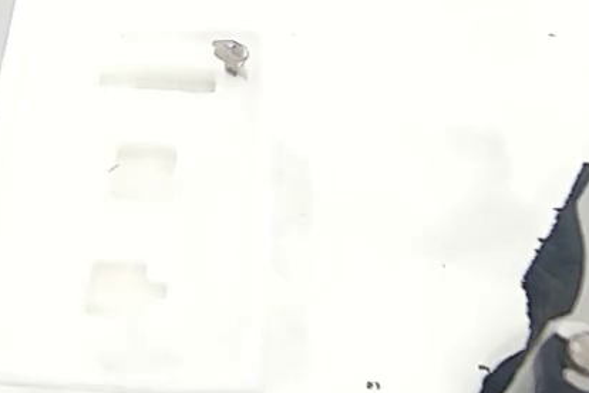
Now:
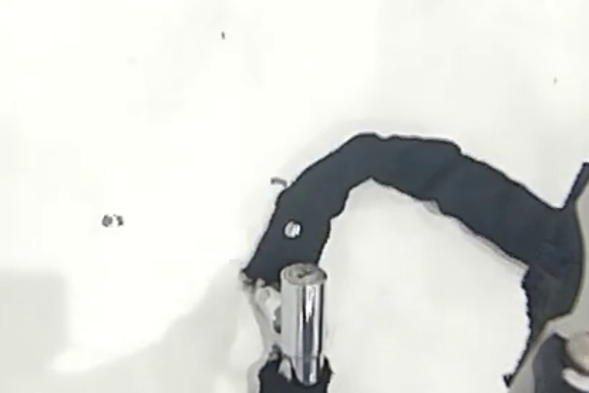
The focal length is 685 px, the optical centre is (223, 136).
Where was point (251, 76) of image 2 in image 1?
[464, 294]
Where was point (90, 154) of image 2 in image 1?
[360, 340]
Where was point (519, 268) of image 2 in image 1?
out of view
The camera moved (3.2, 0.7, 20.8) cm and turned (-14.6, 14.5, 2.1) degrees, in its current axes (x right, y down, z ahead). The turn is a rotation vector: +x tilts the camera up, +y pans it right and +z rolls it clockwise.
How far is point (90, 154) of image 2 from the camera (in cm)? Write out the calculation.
Same point in image 1: (360, 340)
Lens distortion: small
With the camera's turn undone = (360, 340) rotated by (14.6, -14.5, -2.1) degrees = (186, 155)
Disparity in x = 186 - 90 = 96 px
Pixels from centre = 186 - 223 = -37 px
Depth = (focal length × move right - pixels from centre × move ahead) / disparity = (685 × 3.2 - (-37) × 20.8) / 96 = (2192 - (-769.6)) / 96 = 2961.6 / 96 = 30.8 cm
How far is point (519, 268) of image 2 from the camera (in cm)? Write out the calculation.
Same point in image 1: out of view, so can't triangulate
Depth ≈ 33.4 cm
